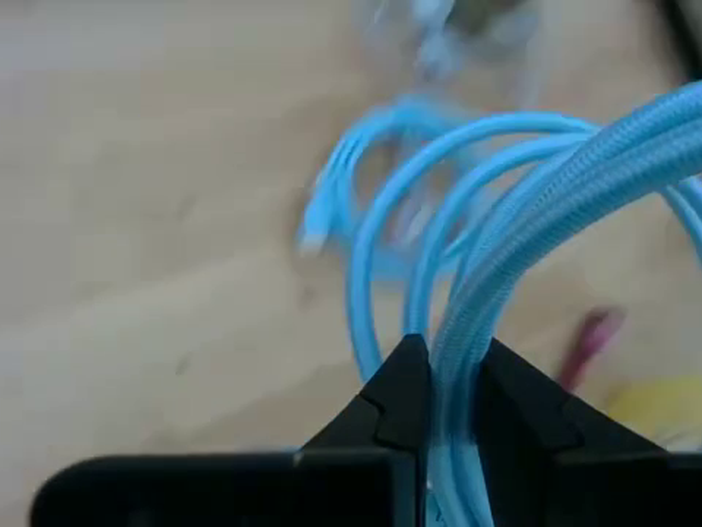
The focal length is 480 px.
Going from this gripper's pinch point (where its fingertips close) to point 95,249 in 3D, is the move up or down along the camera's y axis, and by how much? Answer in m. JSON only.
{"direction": "up", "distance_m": 0.028}

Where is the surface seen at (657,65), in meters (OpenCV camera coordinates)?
(0.362, -0.235, 0.522)

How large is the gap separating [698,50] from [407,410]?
687 mm

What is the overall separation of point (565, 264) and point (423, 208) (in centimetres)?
16.7

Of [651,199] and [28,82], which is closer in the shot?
[28,82]

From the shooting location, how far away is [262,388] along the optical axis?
313mm

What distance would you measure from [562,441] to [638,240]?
0.480 m

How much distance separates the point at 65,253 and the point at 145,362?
0.255ft

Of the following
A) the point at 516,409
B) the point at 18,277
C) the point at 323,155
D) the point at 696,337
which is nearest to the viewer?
the point at 516,409

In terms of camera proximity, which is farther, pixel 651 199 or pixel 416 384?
pixel 651 199

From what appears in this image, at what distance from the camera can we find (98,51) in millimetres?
320

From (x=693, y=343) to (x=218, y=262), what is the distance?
47.1cm

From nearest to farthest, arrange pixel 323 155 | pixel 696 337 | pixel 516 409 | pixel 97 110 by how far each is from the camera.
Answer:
pixel 516 409, pixel 97 110, pixel 323 155, pixel 696 337

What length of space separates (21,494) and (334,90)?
0.319 m

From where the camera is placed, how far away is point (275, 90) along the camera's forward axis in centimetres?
35.5

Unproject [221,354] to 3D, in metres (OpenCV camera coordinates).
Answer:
(-0.081, 0.058, 0.309)

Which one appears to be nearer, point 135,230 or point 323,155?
point 135,230

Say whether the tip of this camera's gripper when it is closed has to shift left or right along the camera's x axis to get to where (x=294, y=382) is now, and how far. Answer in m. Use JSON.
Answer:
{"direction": "left", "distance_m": 0.059}

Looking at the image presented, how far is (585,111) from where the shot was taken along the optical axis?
464mm

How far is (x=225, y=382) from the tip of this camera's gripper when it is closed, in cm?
22.9

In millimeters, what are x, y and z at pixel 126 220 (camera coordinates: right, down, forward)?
(-137, -26, 307)

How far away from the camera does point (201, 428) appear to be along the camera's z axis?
0.297 m

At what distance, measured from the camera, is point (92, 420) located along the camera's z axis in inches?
11.05

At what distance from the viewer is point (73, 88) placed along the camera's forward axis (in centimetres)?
31.1

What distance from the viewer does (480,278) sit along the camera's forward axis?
0.267ft

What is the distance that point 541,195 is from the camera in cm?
7.6

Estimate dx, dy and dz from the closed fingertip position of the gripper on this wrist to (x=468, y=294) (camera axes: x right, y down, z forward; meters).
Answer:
(-0.001, -0.014, -0.025)
